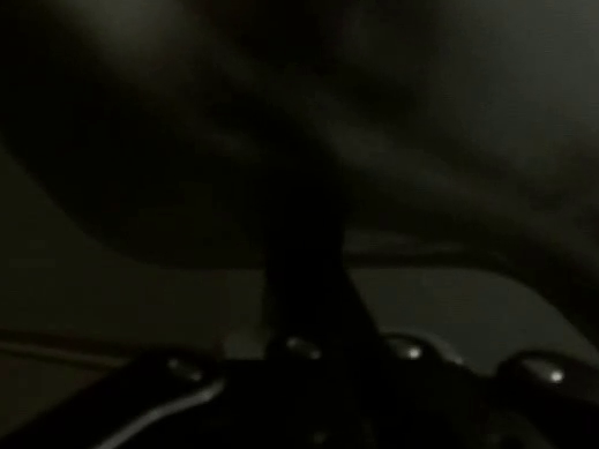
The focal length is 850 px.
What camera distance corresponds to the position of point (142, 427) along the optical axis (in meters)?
0.104

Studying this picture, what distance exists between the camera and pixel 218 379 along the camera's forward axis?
12.2 centimetres

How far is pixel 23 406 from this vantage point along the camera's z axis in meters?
0.785

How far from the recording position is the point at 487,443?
0.102 m

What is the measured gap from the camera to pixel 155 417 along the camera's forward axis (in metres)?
0.107

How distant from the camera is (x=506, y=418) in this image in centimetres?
10.9
